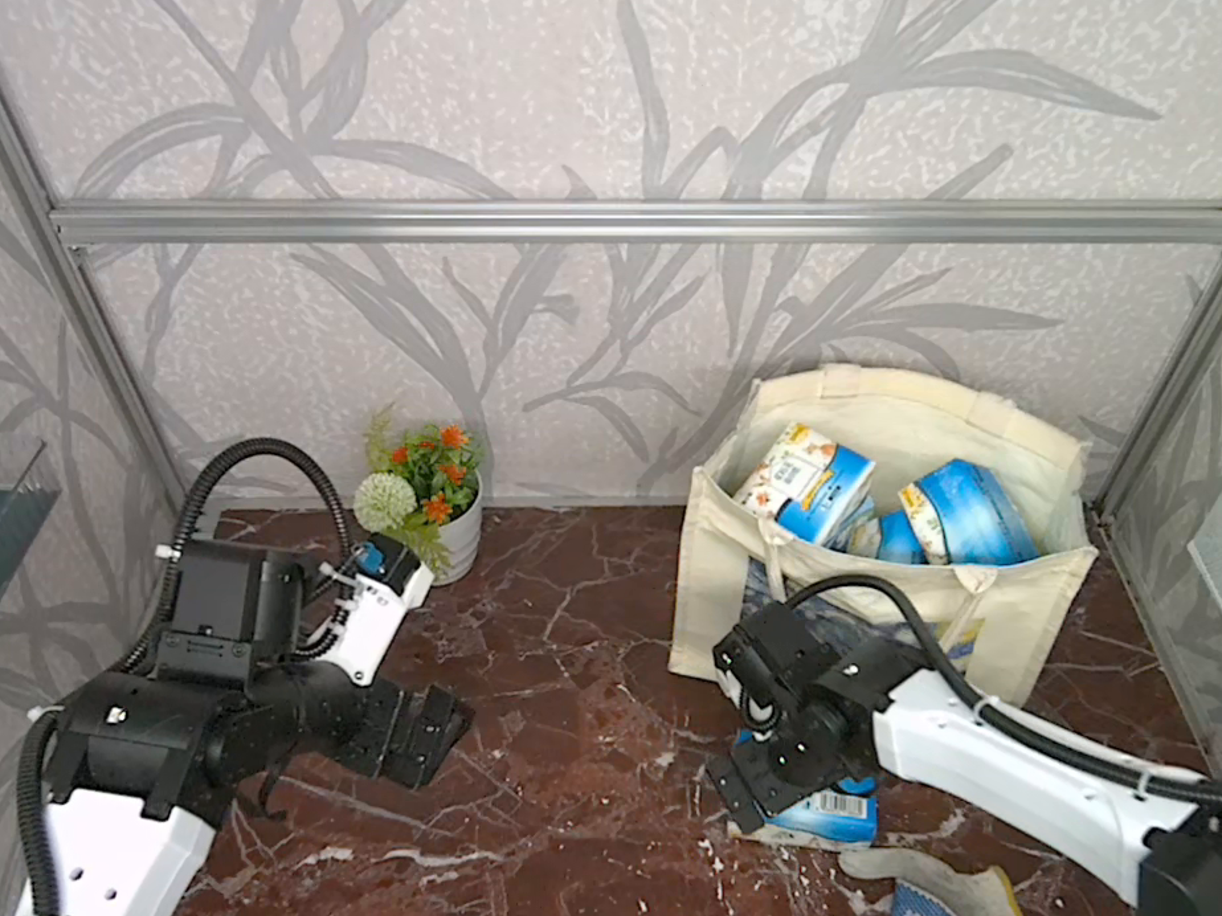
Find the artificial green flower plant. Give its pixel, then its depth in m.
(416, 486), 1.055 m
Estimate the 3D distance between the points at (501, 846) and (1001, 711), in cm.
52.9
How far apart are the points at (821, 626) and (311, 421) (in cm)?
66.0
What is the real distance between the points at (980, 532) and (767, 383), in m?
0.240
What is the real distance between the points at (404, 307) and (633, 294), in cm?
24.9
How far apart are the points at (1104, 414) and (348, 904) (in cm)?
102.1
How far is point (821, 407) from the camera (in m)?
0.980
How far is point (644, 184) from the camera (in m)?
0.957
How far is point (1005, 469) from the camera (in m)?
0.931
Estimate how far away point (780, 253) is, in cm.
101.6
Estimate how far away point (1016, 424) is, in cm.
92.4
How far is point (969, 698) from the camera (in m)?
0.581
